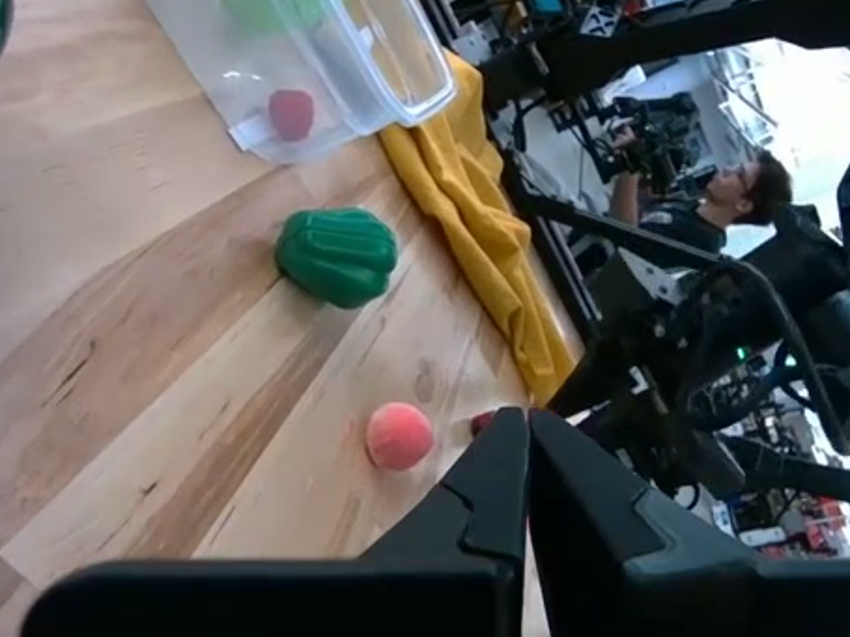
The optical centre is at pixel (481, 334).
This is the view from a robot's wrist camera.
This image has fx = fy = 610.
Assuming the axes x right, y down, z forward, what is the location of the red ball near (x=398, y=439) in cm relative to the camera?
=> (-4.1, 5.2, 30.1)
